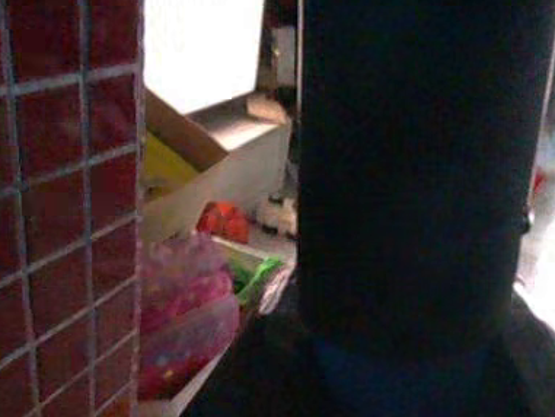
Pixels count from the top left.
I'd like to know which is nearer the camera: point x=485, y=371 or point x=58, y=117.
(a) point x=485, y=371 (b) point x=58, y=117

a

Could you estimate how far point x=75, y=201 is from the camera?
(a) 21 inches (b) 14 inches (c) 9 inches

b

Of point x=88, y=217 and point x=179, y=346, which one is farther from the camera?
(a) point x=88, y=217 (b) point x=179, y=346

b

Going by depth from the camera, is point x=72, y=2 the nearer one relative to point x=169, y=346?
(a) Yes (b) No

a

